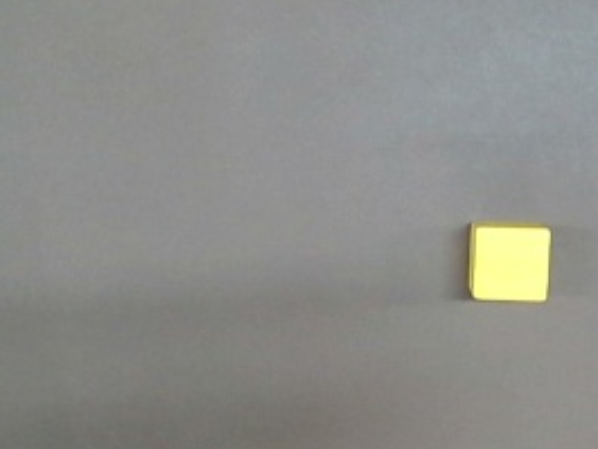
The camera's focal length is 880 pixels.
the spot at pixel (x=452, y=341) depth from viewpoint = 63 centimeters
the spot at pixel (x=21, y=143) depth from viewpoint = 66 centimeters
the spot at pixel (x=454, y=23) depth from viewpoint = 61 centimeters
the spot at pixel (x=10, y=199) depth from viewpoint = 67 centimeters
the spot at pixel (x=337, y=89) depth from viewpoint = 63 centimeters
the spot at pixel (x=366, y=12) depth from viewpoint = 62 centimeters
